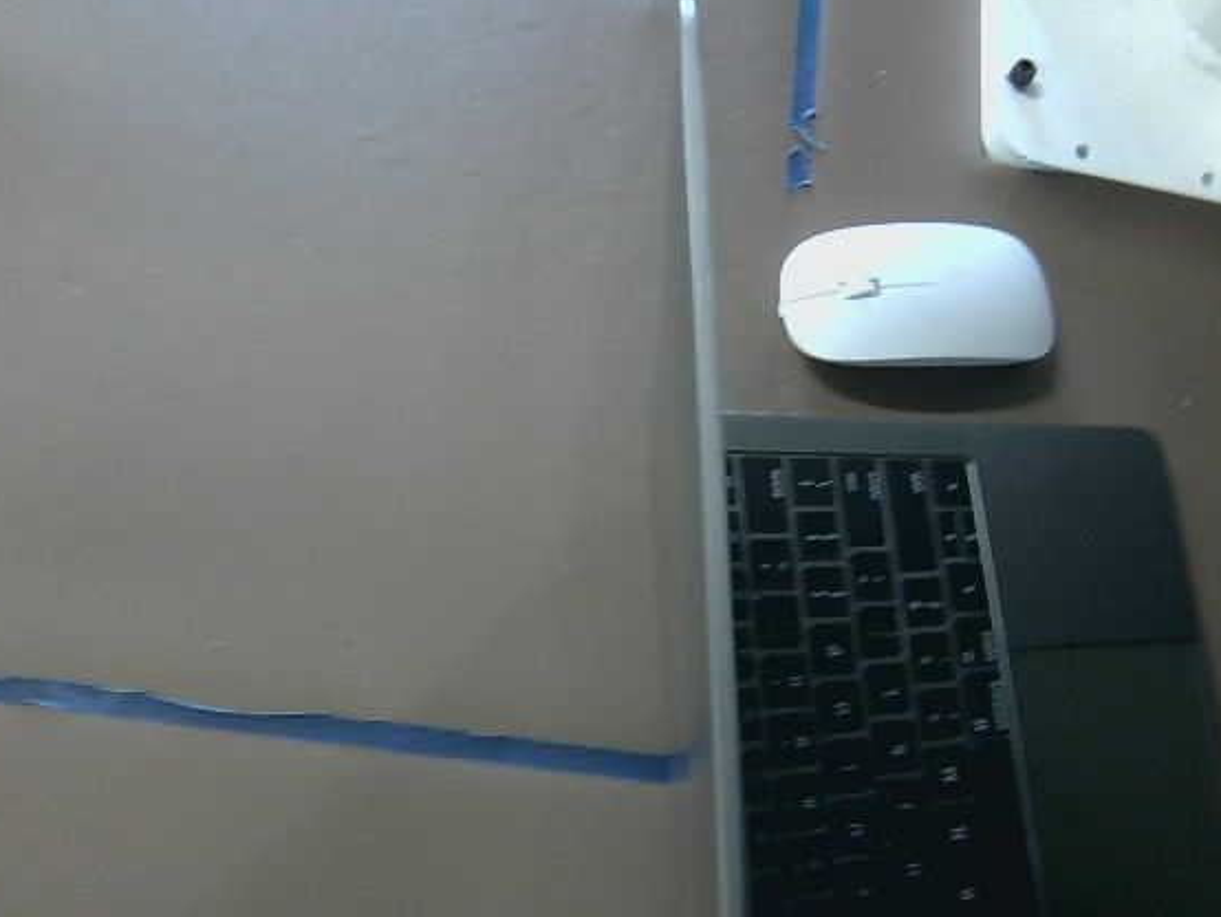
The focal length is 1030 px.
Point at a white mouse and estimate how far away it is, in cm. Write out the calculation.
Pixel: (900, 294)
Edge pixels: (781, 294), (1047, 294)
Size in the image = 1047 - 781 = 266 px
True size ≈ 10.8 cm
Depth = focal length · true size / size in the image = 1030 · 10.8 / 266 = 41.8 cm
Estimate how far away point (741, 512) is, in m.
0.361
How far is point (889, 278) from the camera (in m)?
0.390
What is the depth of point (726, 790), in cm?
16.1
